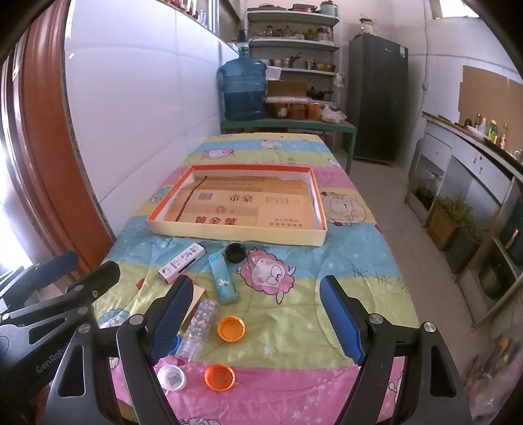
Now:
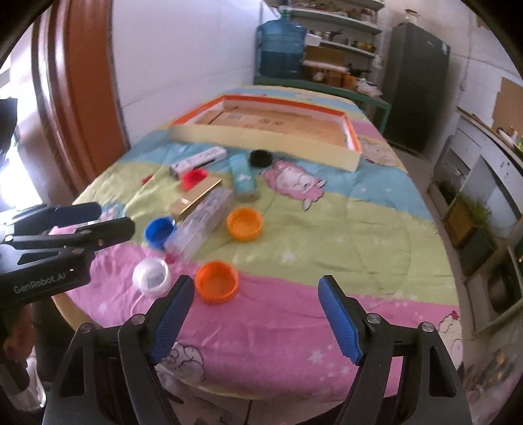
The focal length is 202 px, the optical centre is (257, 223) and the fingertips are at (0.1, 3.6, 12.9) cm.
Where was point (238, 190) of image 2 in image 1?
[221, 296]
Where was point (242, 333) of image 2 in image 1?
[243, 408]
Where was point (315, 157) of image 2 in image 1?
[285, 241]
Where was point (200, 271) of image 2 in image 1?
[206, 371]
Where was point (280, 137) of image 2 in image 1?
[250, 229]
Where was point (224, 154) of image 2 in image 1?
[203, 251]
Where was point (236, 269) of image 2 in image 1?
[231, 367]
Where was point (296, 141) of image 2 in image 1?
[265, 231]
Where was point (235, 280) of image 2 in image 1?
[232, 375]
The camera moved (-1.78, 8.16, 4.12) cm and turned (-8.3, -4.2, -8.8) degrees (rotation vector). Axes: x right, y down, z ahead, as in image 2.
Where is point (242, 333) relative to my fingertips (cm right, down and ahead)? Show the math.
Match in image 1: (243, 408)
Lens distortion: too large to triangulate
Depth by eye ≈ 11.9 cm
Right of the camera ≈ -1.0 cm
Down from the camera ≈ 7.3 cm
Offset = (right, down, depth) - fingertips = (-1.0, 7.3, 11.9) - (0.1, 3.6, 12.9) = (-1.1, 3.7, -1.0) cm
If I closed now, would that point be between the fingertips? no
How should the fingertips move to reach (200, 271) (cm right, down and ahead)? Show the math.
Match in image 1: (206, 371)
Lens distortion: too large to triangulate
Depth by eye ≈ 14.1 cm
Right of the camera ≈ -4.2 cm
Down from the camera ≈ 3.5 cm
Offset = (right, down, depth) - fingertips = (-4.2, 3.5, 14.1) - (0.1, 3.6, 12.9) = (-4.3, -0.1, 1.2) cm
If I closed now, would that point be between the fingertips? maybe
